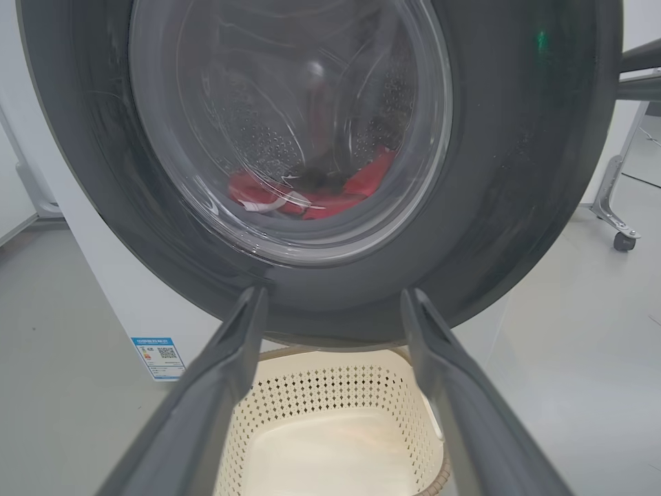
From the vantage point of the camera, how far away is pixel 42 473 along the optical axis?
1.341 feet

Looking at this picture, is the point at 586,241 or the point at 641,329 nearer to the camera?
the point at 641,329

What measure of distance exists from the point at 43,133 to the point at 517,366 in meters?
0.745

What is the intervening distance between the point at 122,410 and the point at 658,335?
100.1cm

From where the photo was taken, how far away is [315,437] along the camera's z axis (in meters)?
0.455

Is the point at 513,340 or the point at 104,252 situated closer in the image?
the point at 104,252

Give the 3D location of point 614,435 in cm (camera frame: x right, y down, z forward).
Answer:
(43.4, 28.7, 46.8)

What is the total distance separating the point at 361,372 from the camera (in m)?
0.479

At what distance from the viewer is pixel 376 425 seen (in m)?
0.464

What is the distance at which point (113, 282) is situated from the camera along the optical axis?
478 mm

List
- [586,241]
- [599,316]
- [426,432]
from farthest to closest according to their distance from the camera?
1. [586,241]
2. [599,316]
3. [426,432]

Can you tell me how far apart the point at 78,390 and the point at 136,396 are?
95 millimetres

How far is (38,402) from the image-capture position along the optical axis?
1.599 ft

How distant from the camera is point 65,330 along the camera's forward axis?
605 mm

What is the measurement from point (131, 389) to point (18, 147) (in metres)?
0.851

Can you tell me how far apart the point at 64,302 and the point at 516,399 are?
85.6 centimetres

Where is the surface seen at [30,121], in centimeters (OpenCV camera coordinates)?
(-30.5, -12.9, 34.1)

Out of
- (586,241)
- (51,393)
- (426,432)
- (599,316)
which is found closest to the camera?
(426,432)

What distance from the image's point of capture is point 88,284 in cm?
71.3

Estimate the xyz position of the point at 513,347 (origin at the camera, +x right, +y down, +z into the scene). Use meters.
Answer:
(0.344, 0.186, 0.605)

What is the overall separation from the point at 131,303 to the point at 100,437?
18.9cm

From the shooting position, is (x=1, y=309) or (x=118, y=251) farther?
(x=1, y=309)

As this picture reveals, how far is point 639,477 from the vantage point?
41.9 cm
